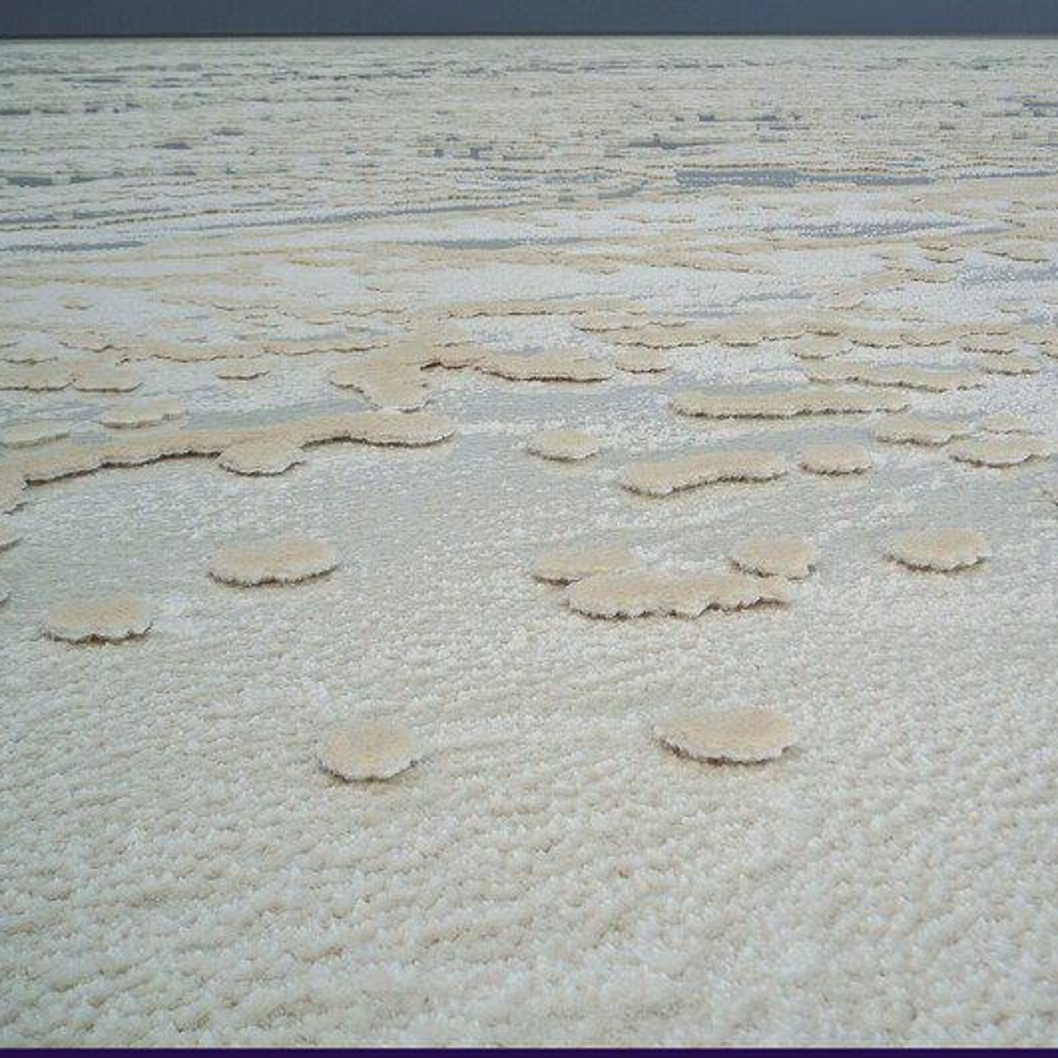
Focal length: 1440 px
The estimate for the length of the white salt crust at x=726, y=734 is 1 ft.
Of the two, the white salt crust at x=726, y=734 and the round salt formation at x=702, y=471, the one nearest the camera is the white salt crust.
